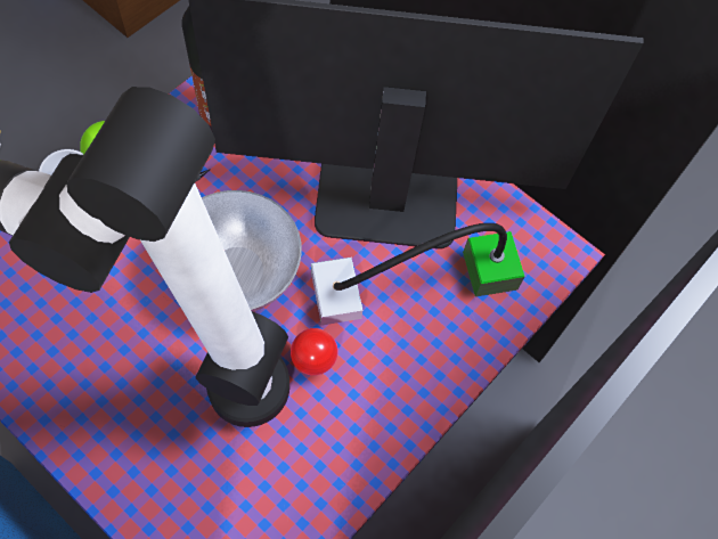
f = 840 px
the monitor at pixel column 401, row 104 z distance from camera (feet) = 3.5
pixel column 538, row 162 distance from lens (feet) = 4.0
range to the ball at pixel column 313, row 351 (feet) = 3.8
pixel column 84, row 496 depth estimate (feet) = 3.6
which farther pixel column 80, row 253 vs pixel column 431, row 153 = pixel column 431, row 153
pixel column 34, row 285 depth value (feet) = 4.1
